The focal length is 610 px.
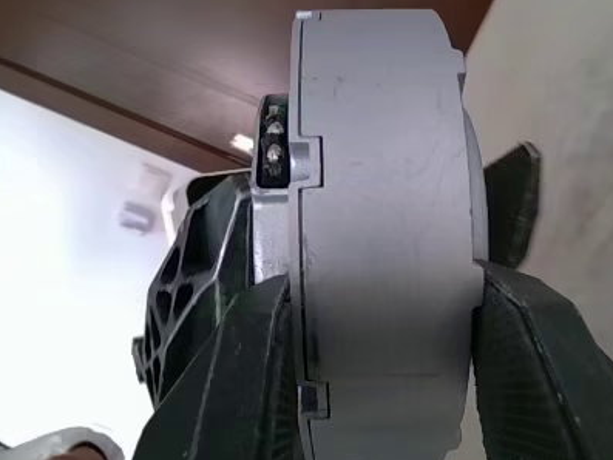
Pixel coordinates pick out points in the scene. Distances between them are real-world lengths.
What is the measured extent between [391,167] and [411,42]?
27 mm

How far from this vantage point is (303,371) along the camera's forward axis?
9.5cm

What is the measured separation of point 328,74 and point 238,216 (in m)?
0.034

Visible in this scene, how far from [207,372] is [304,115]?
46mm

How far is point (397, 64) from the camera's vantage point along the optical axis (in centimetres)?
10.4

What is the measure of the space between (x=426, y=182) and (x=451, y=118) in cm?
1.3

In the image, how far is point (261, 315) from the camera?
0.264 feet

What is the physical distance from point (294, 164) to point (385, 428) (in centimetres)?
4.7

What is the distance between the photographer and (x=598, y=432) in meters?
0.061

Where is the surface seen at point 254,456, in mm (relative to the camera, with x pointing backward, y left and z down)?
(-62, 5, 23)

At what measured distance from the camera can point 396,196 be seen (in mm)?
93

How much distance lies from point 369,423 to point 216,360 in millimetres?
38

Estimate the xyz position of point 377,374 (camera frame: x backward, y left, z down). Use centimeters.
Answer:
(-9.5, -1.1, 2.3)

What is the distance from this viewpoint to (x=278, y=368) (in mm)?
73

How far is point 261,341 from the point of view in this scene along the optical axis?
0.247 feet

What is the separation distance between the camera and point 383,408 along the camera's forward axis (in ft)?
0.323

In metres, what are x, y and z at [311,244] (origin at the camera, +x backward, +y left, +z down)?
(-0.091, -0.001, 0.002)

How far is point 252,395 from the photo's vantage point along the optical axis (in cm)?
6.8
